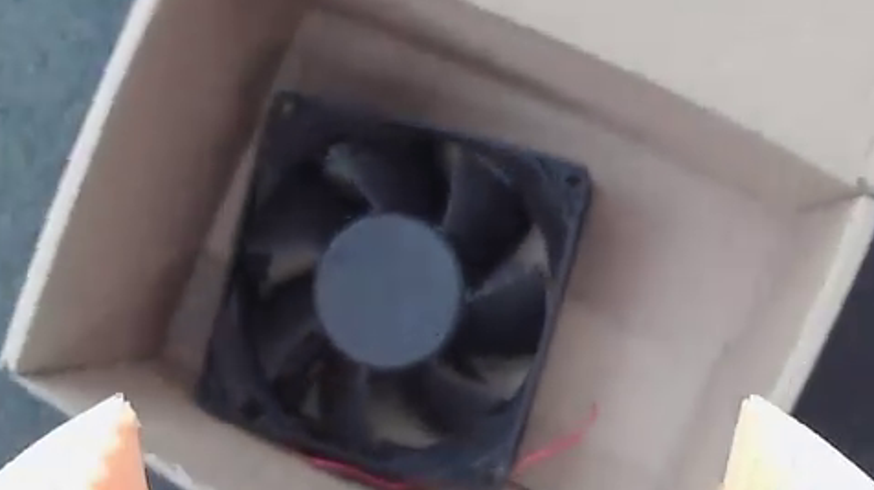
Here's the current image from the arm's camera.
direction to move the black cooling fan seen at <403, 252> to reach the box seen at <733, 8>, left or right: right
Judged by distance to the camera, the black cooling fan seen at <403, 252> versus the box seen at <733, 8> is farther.
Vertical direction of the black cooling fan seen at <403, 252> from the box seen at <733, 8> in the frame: down
